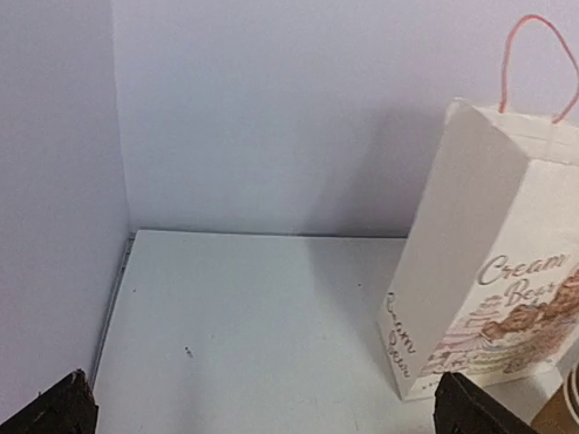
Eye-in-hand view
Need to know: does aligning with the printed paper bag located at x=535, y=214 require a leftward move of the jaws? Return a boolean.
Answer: False
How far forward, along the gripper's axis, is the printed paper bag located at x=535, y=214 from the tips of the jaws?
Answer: Roughly 13.3 centimeters
